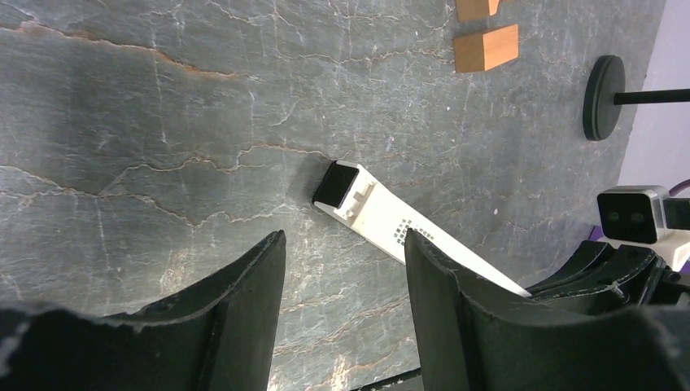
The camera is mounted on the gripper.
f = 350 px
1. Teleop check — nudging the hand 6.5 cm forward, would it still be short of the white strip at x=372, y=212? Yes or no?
No.
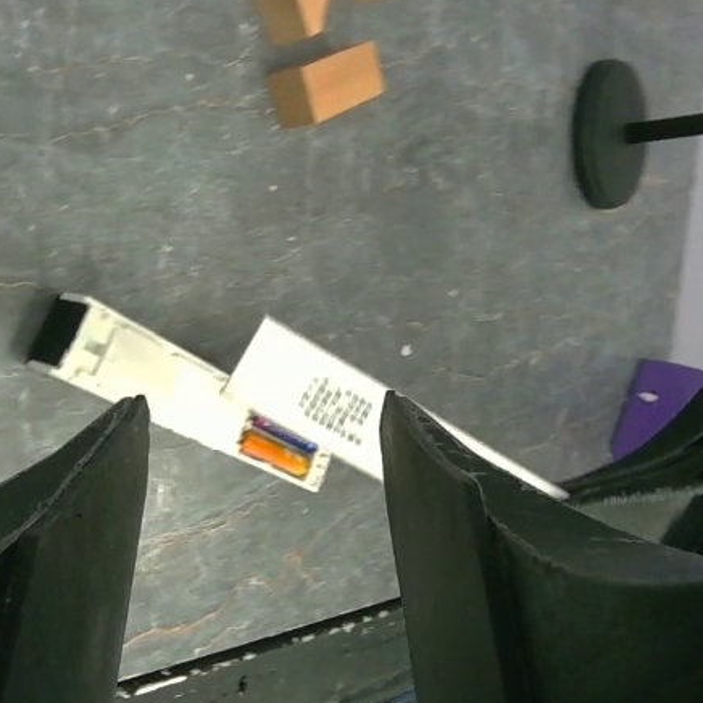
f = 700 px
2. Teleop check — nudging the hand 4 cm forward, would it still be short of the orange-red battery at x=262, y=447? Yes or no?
Yes.
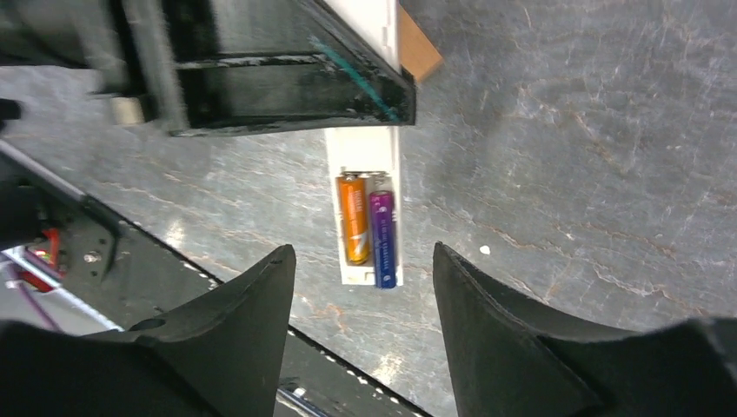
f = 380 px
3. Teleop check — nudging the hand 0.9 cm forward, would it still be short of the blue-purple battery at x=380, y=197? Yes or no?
Yes.
